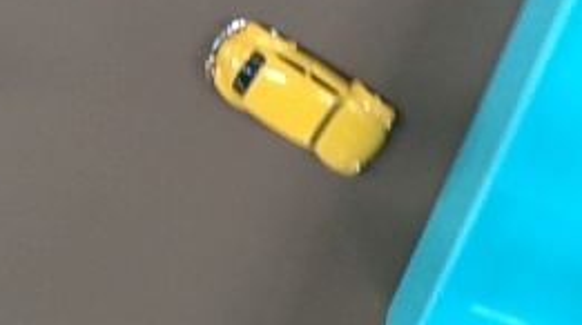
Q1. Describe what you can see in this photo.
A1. A small yellow toy car sits on a plain brownish-grey surface, seen from above. To the right, a bright blue object with a raised edge is partly in view. The picture is a little blurry.

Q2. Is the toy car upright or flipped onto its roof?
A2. Upright

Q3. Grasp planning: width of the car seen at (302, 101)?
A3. 1.8 inches

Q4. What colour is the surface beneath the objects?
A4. The surface is a brownish grey.

